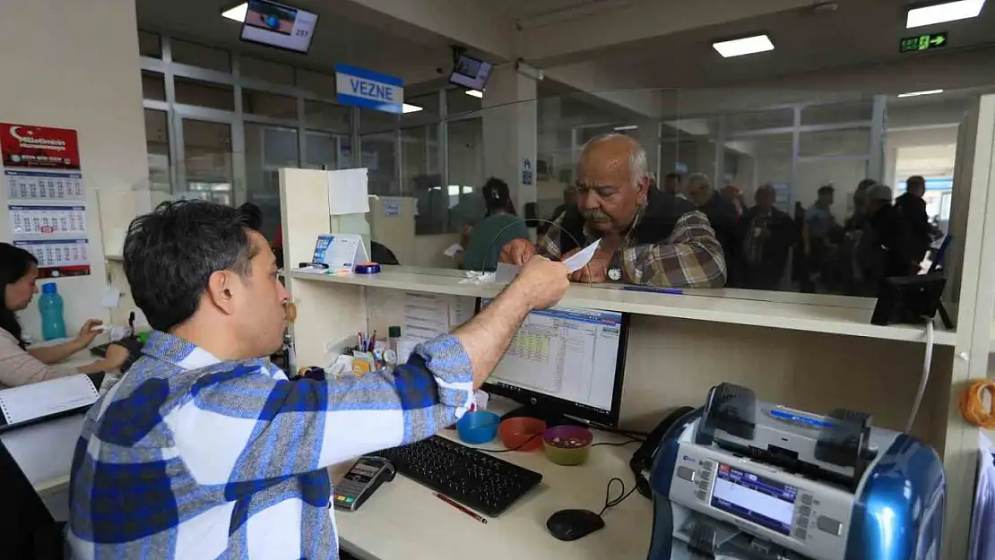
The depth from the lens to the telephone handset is 151 cm.
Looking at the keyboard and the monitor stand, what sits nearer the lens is the keyboard.
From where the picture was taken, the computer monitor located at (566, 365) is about 166 cm away.
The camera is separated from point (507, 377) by 178 cm.
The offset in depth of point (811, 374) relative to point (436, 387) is 42 cm.
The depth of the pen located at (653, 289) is 153 cm.
